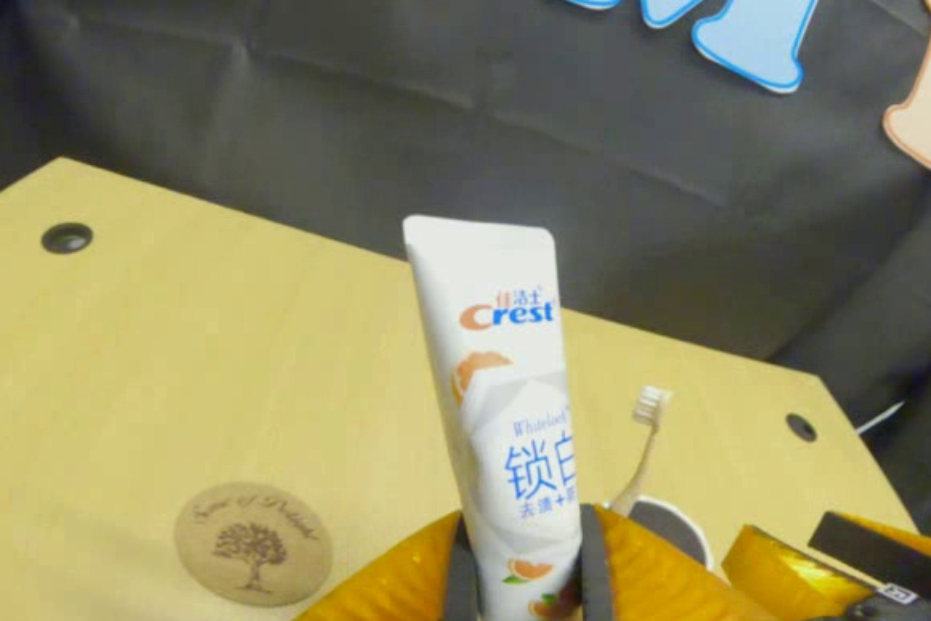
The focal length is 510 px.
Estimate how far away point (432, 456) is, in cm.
38.4
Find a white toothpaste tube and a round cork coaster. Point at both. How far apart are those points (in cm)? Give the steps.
White toothpaste tube: pixel (480, 263), depth ≈ 10.3 cm
Round cork coaster: pixel (251, 531), depth ≈ 26.0 cm
Gap in the image plane ≈ 24.8 cm
Depth gap = 26.0 − 10.3 = 15.7 cm
Distance = √(gap in the image plane² + depth gap²) = √(24.8² + 15.7²) = 29.4 cm
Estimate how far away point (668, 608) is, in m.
0.083
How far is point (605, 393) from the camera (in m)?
0.541
